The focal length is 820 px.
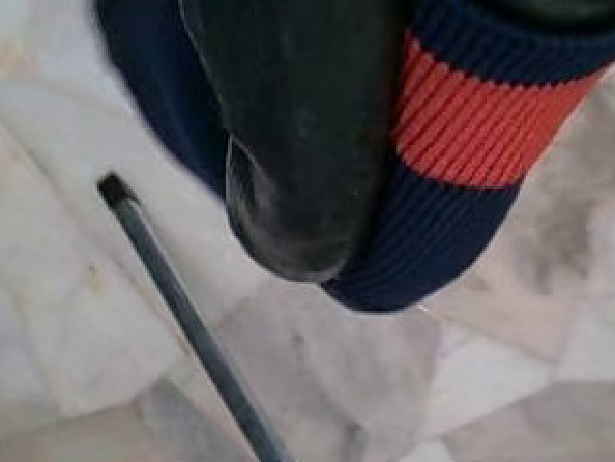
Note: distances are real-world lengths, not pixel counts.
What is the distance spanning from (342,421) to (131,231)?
37.7 cm

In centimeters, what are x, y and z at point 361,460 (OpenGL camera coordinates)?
(6.8, -29.2, -103.5)

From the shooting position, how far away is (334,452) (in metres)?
1.019

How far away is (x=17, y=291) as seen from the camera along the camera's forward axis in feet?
2.781

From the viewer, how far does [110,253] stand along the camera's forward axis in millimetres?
852

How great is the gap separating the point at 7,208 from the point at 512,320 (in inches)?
22.69

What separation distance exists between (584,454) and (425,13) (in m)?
1.176

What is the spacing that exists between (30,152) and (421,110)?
0.773 meters

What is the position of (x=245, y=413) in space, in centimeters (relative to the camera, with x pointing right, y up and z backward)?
(-5.0, -14.6, -66.3)

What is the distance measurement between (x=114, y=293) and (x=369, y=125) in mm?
832

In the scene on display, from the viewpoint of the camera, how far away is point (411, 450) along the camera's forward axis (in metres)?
1.047

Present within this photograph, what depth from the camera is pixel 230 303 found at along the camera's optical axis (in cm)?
90.1

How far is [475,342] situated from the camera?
0.993 meters

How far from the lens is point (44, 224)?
82.4 centimetres

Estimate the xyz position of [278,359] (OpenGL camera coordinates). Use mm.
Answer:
(-33, -146, -942)

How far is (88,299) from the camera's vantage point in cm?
86.7

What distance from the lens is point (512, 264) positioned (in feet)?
3.128
